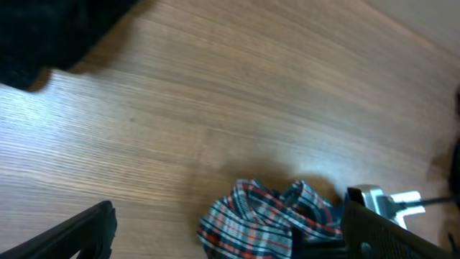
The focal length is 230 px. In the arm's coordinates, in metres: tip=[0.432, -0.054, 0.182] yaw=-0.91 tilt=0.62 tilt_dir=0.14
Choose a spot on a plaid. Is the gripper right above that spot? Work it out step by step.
Plaid: pixel (248, 223)
Where the gripper would land: (173, 169)
Gap right in the image ~ 0.069 m
Gap up in the image ~ -0.050 m
Image right, in the arm's axes = (cos(yaw), sin(yaw)) = (cos(-0.91), sin(-0.91)) = (0.614, -0.790)
Image up, in the arm's axes = (-sin(yaw), cos(yaw)) = (0.790, 0.614)
Move = gap right * image right + gap up * image up = 0.069 * (0.614, -0.790) + (-0.050) * (0.790, 0.614) = (0.003, -0.085) m
Goal = tip + move = (0.432, -0.054) + (0.003, -0.085) = (0.435, -0.139) m
Length of the move = sqrt(0.003**2 + (-0.085)**2) = 0.085 m
Lined up (within 0.02 m)? 0.085 >= 0.02, so no
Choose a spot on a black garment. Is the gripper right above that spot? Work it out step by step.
Black garment: pixel (52, 29)
Where the gripper would land: (173, 169)
Gap right in the image ~ -0.107 m
Gap up in the image ~ 0.117 m
Image right, in the arm's axes = (cos(yaw), sin(yaw)) = (cos(-0.91), sin(-0.91)) = (0.614, -0.790)
Image up, in the arm's axes = (-sin(yaw), cos(yaw)) = (0.790, 0.614)
Move = gap right * image right + gap up * image up = -0.107 * (0.614, -0.790) + 0.117 * (0.790, 0.614) = (0.027, 0.156) m
Goal = tip + move = (0.432, -0.054) + (0.027, 0.156) = (0.459, 0.102) m
Length of the move = sqrt(0.027**2 + 0.156**2) = 0.158 m
Lined up (within 0.02 m)? 0.158 >= 0.02, so no
